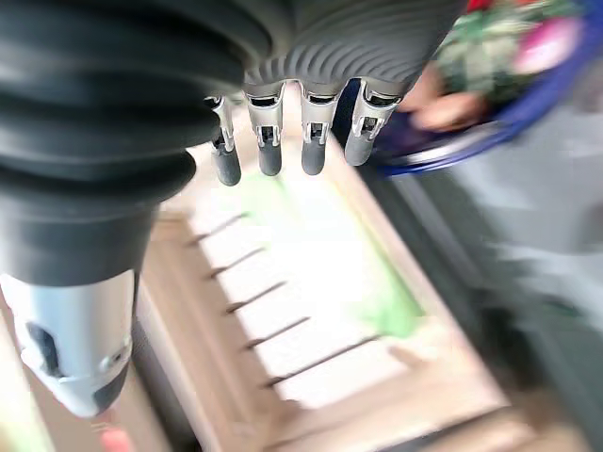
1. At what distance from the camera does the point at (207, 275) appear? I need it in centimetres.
Around 57.7 cm
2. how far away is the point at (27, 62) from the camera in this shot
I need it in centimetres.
Around 3.7 cm
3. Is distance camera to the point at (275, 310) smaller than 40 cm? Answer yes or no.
No
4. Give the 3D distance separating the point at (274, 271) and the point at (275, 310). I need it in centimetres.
Around 7.6 cm
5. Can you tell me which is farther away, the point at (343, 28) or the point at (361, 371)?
The point at (361, 371)
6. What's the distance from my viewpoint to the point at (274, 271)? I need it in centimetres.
Around 53.5 cm
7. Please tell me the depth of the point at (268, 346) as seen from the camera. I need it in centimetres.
Around 56.6 cm
